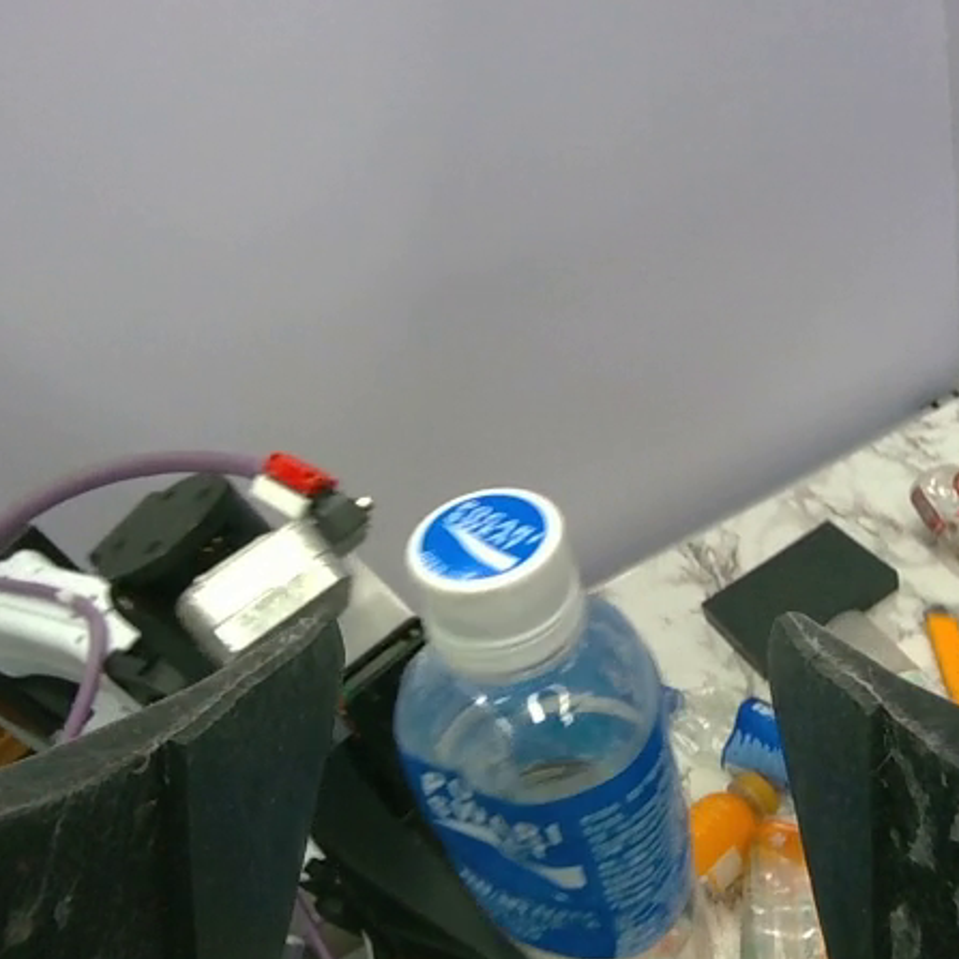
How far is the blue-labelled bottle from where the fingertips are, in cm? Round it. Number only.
2
